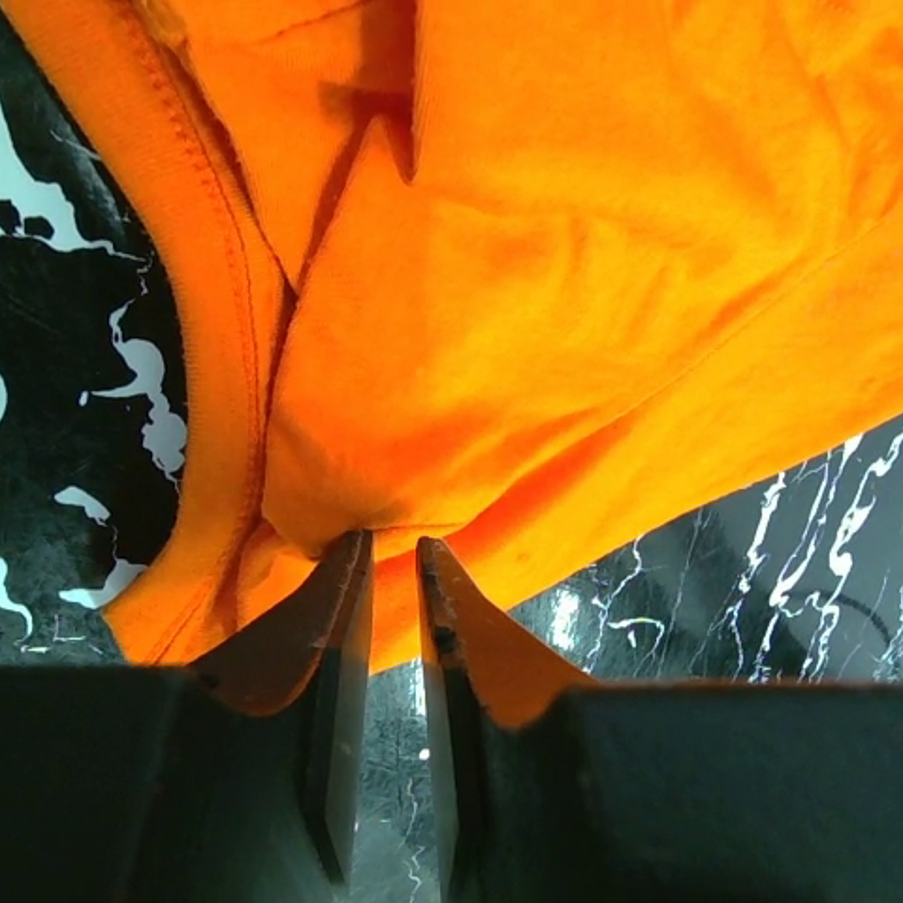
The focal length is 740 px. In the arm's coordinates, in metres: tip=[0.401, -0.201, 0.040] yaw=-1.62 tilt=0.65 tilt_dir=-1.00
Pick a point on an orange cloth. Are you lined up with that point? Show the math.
Orange cloth: at (612, 258)
Going straight down, the gripper lands at: (384, 543)
Offset right in the picture ~ 0.053 m
Offset up in the picture ~ 0.053 m
Picture right, in the arm's axes = (cos(yaw), sin(yaw)) = (cos(-1.62), sin(-1.62)) = (-0.049, -0.999)
Picture up, in the arm's axes = (-sin(yaw), cos(yaw)) = (0.999, -0.049)
Move = offset right * picture right + offset up * picture up = 0.053 * (-0.049, -0.999) + 0.053 * (0.999, -0.049) = (0.050, -0.056) m
Target = tip + move = (0.401, -0.201) + (0.050, -0.056) = (0.451, -0.257) m
Length of the move = sqrt(0.050**2 + (-0.056)**2) = 0.075 m
Lined up (within 0.02 m)? 0.075 >= 0.02, so no
